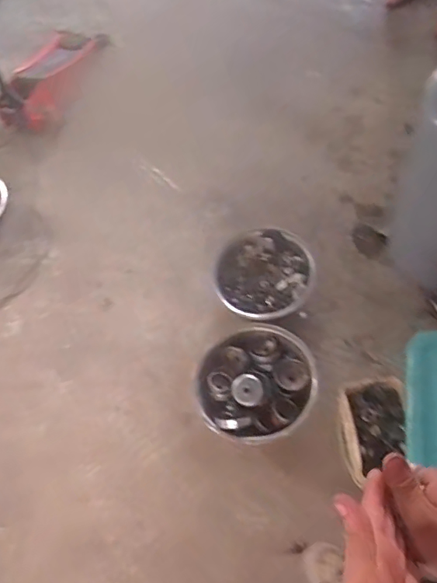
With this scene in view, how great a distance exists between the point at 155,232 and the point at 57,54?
121.1 cm

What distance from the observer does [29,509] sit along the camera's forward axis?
145.5cm

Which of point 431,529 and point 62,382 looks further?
point 62,382

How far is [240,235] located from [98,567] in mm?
1103

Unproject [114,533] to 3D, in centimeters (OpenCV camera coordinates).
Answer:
(-29.5, 68.9, 143.3)

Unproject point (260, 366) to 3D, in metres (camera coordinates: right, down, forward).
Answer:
(0.131, 0.232, 1.559)

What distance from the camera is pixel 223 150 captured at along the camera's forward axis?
214.6cm

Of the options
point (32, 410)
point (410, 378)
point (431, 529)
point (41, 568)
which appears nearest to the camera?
point (431, 529)

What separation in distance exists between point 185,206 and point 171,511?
44.75 inches

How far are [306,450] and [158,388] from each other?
0.514 metres

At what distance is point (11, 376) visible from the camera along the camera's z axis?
159.3 cm

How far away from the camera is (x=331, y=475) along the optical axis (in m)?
1.389

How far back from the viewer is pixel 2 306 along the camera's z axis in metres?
1.877

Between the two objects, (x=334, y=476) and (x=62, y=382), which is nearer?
(x=334, y=476)

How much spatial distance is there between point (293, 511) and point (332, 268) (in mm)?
818

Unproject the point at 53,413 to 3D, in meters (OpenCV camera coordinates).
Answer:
(-0.513, 0.380, 1.586)

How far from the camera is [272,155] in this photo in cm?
206.3

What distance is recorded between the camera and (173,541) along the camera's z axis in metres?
1.408

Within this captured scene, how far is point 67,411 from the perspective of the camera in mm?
1661

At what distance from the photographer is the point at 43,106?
2298mm

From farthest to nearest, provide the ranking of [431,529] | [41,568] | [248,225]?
1. [248,225]
2. [41,568]
3. [431,529]

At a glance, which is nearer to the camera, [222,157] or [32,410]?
[32,410]

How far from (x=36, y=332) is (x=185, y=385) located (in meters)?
0.605
